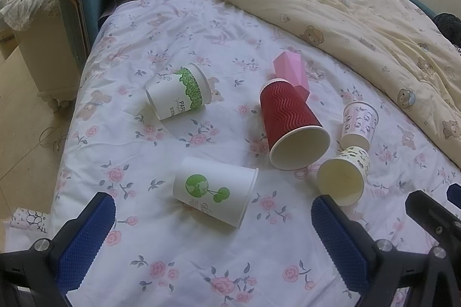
If the camera swivels sideways, in which direction, left or right, does the pink-patterned cup at pixel x=358, y=123 get centred before it is lost?
A: right B: left
-> A: right
In a re-render with exponential distance fog, which would show weaker contrast, the pink faceted cup at pixel x=290, y=68 or the green globe at pixel x=196, y=185?
A: the green globe B: the pink faceted cup
-> B: the pink faceted cup
If y increases upward from the bottom of the image, is the y of the yellow cartoon cup at pixel x=345, y=176 minus the y of the green-leaf cup at pixel x=179, y=96 positive or negative?
A: negative B: positive
-> A: negative
Which of the green globe at pixel x=196, y=185 or the pink faceted cup at pixel x=290, y=68 survives longer if the picture is cropped downward from its top?
A: the pink faceted cup B: the green globe
-> B: the green globe
For a grab at the centre of this view, which way should the robot correct to get the yellow cartoon cup at pixel x=345, y=176, left or right?
A: left B: right
-> B: right
Name the side of the yellow cartoon cup at pixel x=345, y=176 where the green globe at pixel x=196, y=185 isn't, left or right.
A: left B: right
-> B: right
